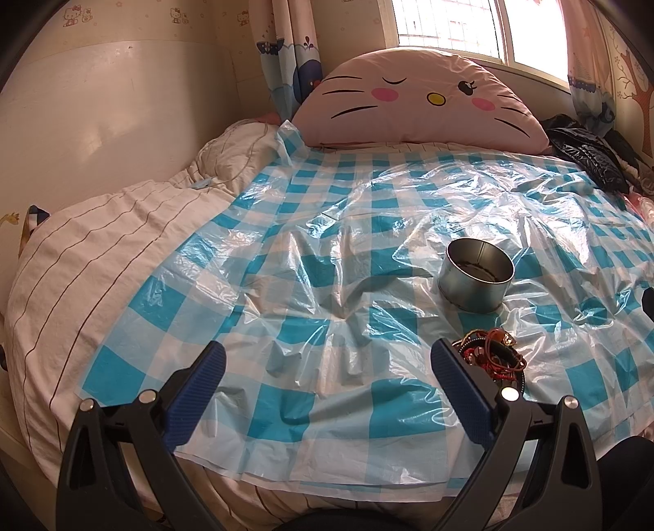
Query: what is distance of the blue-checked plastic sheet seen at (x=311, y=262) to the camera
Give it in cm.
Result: 37.4
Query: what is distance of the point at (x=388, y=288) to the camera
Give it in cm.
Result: 31.1
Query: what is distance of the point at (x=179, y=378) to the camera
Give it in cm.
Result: 7.5
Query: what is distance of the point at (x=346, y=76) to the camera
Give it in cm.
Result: 74.2
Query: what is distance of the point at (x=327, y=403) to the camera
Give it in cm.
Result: 20.0
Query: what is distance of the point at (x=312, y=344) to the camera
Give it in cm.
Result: 25.9
